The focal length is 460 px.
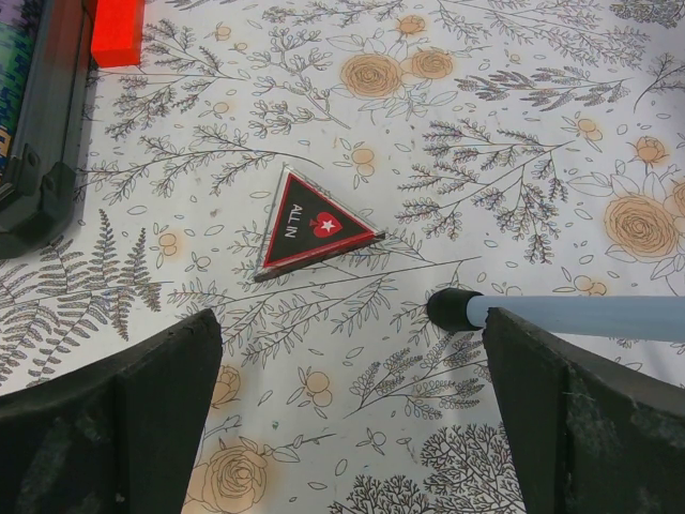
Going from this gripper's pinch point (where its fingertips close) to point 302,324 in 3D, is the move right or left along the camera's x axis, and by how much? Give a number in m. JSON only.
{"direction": "left", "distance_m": 0.022}

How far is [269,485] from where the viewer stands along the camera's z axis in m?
0.193

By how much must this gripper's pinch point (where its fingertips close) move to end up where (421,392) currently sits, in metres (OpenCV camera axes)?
(0.033, 0.042, 0.060)

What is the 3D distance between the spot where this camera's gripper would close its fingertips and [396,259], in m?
0.095

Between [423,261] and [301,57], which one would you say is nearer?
[423,261]

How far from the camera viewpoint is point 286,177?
26.2 centimetres

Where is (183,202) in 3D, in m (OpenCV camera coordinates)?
(-0.087, -0.029, 0.255)

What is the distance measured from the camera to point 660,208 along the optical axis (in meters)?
0.251

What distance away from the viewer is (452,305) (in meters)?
0.208

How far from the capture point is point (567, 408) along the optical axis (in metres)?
0.090

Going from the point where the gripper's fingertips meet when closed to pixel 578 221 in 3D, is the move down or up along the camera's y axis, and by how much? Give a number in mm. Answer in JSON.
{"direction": "up", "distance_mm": 40}

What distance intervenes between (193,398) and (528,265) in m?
0.179

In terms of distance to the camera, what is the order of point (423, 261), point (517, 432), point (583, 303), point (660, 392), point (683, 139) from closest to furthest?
point (660, 392) → point (517, 432) → point (583, 303) → point (423, 261) → point (683, 139)

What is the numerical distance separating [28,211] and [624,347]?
0.938ft

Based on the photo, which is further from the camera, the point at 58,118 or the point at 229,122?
the point at 229,122

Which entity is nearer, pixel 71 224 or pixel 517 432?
pixel 517 432

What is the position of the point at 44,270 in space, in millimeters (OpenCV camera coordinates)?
(-152, 7, 238)

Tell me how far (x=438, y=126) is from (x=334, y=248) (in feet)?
0.349

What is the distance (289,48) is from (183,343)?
0.816 feet

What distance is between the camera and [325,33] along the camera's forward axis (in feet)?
1.033

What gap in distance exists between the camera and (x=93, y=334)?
0.730ft

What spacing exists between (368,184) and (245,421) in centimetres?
13.8

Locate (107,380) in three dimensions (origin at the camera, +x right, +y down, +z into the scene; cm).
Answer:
(-4.5, 2.4, 8.8)

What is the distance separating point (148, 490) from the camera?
3.89 inches

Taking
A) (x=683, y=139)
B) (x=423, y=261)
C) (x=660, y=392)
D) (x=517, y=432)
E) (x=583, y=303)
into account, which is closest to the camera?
(x=660, y=392)

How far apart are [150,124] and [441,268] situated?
0.192m

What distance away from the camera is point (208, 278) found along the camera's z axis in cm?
23.5
